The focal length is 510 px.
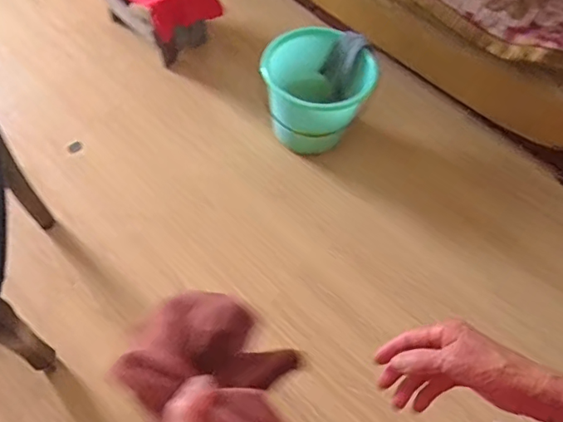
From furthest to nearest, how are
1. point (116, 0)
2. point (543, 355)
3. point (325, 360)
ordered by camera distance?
point (116, 0)
point (543, 355)
point (325, 360)

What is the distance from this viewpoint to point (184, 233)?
143.5cm

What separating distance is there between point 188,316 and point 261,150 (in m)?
1.158

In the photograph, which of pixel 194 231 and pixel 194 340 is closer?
pixel 194 340

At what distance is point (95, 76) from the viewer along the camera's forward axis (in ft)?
5.536

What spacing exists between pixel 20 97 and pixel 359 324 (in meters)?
1.333

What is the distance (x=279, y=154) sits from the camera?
155.5 centimetres

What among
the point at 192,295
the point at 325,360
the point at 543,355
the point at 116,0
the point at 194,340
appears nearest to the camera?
the point at 194,340

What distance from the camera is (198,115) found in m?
1.620

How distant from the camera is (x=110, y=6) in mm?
1706

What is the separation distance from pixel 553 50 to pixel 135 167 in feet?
3.871

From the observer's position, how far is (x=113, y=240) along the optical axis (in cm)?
139.9

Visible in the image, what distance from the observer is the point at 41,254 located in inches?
52.42

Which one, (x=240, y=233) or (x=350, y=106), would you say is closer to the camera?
(x=350, y=106)

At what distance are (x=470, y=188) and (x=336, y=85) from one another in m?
0.499

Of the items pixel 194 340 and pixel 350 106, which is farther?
pixel 350 106

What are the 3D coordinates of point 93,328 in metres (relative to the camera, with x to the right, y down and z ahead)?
(-0.475, 0.296, 1.282)

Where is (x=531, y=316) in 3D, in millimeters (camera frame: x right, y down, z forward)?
(698, 295, 1448)

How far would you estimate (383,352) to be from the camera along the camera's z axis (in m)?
0.500

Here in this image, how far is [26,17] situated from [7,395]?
1304 millimetres

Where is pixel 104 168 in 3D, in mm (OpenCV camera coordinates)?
(-538, -130, 1535)

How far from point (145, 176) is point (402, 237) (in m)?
0.773

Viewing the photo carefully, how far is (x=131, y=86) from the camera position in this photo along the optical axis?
1.673m
